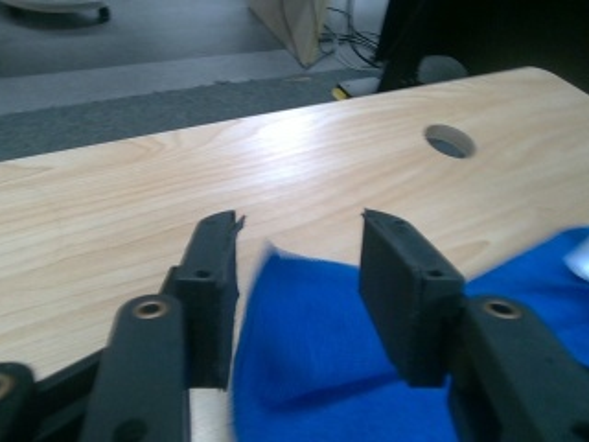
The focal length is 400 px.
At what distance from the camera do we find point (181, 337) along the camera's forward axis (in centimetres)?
6.0

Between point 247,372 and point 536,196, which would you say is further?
point 536,196

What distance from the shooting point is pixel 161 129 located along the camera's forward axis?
1.198 m

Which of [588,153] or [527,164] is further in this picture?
[588,153]

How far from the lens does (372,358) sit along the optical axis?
0.728 feet

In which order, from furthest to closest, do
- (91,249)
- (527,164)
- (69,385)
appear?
(527,164) → (91,249) → (69,385)

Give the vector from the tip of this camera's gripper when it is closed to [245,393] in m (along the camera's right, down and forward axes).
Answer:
(-0.024, 0.078, 0.083)

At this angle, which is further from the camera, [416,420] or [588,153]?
[588,153]

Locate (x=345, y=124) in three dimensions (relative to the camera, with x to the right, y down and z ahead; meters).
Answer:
(0.045, -0.089, 0.373)

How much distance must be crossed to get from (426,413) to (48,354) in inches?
7.65

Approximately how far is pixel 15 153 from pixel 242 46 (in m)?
0.964

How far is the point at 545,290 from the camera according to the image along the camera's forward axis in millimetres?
279

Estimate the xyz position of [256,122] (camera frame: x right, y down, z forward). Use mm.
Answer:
(-34, -86, 349)

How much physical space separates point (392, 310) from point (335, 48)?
183.7 centimetres

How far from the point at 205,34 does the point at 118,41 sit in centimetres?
35.4

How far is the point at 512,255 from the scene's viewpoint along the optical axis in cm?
30.3

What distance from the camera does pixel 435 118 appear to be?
408mm

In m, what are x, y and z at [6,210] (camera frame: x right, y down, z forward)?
(-0.185, -0.006, 0.239)

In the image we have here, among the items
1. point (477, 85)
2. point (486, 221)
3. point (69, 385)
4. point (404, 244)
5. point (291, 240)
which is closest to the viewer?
point (69, 385)

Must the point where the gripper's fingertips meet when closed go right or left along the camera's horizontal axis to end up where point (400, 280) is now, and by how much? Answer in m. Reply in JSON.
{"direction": "right", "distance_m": 0.022}

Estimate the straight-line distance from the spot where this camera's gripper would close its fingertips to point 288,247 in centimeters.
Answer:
15.3

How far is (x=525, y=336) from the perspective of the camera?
64 millimetres

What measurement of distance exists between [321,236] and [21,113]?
4.087 feet

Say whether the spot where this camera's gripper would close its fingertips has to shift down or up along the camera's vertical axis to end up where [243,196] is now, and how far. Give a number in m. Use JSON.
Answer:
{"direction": "up", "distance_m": 0.025}

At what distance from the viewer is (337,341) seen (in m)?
0.224

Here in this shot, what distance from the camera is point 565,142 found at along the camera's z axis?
0.424m

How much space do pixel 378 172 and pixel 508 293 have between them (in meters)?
0.129
